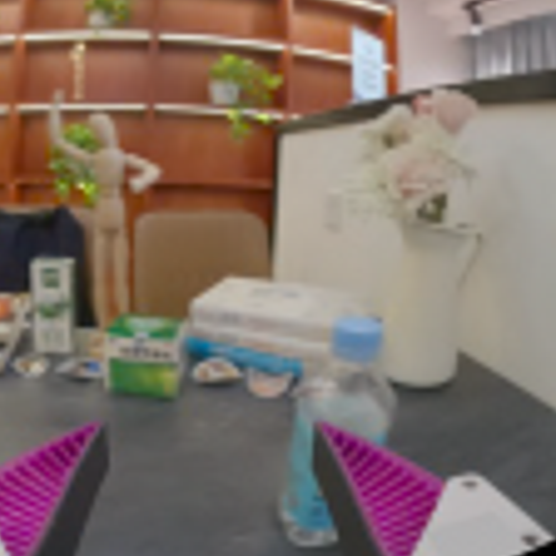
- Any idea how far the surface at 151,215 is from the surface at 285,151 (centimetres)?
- 51.9 centimetres
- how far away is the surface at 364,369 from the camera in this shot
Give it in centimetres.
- 24.6 centimetres
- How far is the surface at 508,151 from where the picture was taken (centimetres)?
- 54.2 centimetres
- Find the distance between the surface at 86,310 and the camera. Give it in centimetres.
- 110.3 centimetres
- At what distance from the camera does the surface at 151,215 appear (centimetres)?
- 112.7 centimetres
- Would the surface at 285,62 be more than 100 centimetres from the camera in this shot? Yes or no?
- yes
